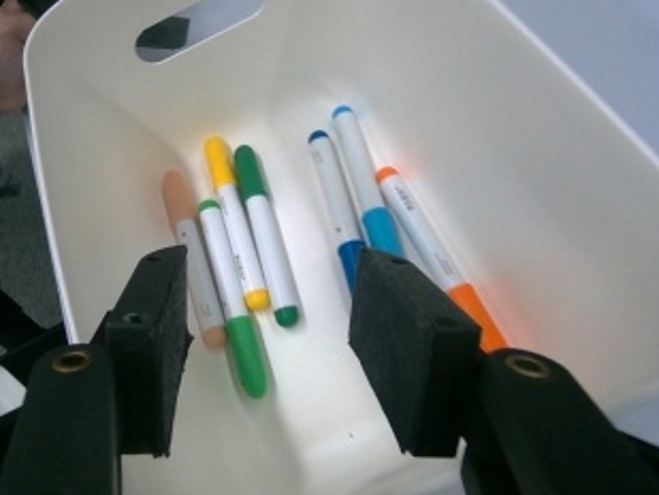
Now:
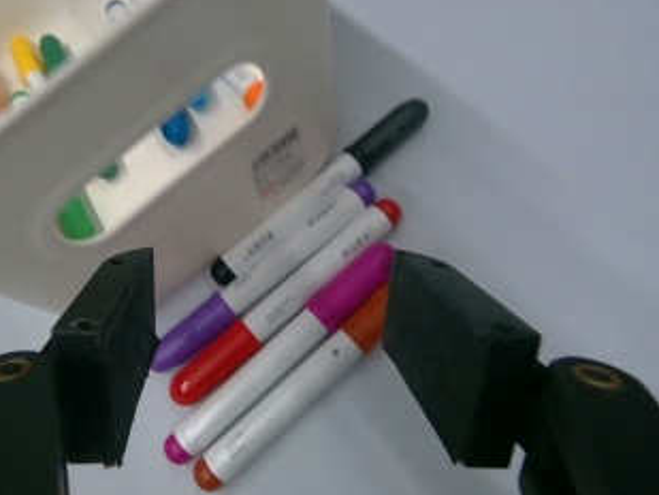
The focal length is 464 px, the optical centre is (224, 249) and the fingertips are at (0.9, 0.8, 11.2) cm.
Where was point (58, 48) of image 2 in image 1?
[253, 164]
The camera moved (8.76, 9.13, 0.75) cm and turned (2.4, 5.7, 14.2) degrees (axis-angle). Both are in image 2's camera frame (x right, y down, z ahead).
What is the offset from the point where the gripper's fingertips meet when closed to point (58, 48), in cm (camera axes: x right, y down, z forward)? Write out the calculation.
Match in image 1: (253, 164)
Lens distortion: small
Without the rotation = (253, 164) rotated by (-2.4, -5.7, -14.2) degrees = (188, 185)
Disparity in y = 185 − 48 = 137 px
Pixels from centre = 185 − 249 = -64 px
Depth = (focal length × move down − pixels from centre × move ahead) ÷ disparity = (464 × 9.13 − (-64) × 0.75) ÷ 137 = (4236.32 − (-48)) ÷ 137 = 4284.32 ÷ 137 = 31.3 cm
Right of the camera ≈ -11.3 cm
Down from the camera ≈ -13.7 cm
From the fingertips = (right, down, depth) − fingertips = (-11.3, -13.7, 31.3) − (0.9, 0.8, 11.2) = (-12.2, -14.5, 20.1) cm
Between the fingers? no
